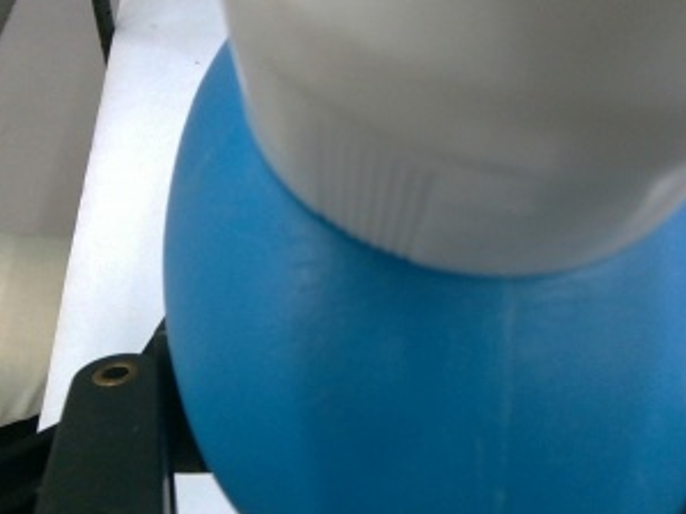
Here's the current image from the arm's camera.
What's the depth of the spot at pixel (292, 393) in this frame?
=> 6.3 centimetres.
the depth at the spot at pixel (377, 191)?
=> 6.3 centimetres.
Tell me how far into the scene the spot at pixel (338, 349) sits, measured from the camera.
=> 6.3 centimetres.
